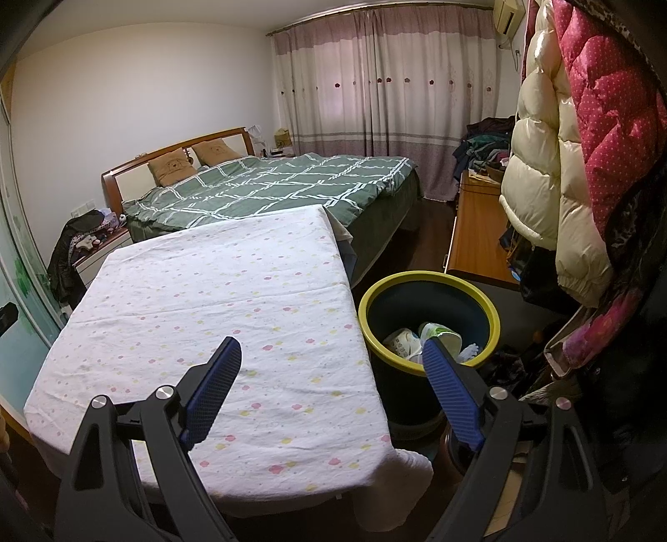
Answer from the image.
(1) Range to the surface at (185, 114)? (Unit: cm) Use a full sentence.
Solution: Along the camera's viewing axis, the surface at (185, 114) is 207.4 centimeters out.
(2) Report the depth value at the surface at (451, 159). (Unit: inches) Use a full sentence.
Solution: The z-distance from the camera to the surface at (451, 159) is 96.3 inches.
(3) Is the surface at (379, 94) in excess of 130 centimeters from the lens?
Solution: Yes
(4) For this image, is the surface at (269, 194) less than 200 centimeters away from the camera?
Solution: Yes
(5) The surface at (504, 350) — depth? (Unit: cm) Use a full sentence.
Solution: Seen from the camera, the surface at (504, 350) lies at a depth of 69.1 centimeters.
